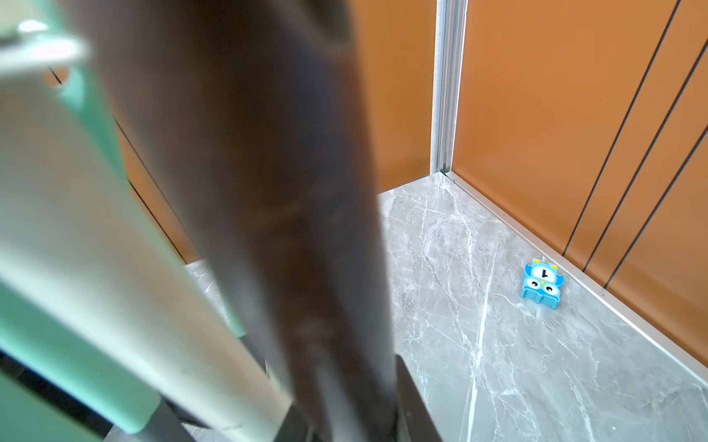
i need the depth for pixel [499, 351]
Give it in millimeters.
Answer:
I'd say 387 mm.
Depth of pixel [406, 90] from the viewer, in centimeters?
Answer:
61.0 cm or so.
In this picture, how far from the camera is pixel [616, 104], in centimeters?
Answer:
Roughly 36.5 cm.
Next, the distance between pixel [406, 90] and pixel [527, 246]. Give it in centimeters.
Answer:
Approximately 38.5 cm.
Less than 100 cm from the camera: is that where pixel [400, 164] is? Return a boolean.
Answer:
true
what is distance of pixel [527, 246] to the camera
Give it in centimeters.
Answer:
51.0 cm or so.
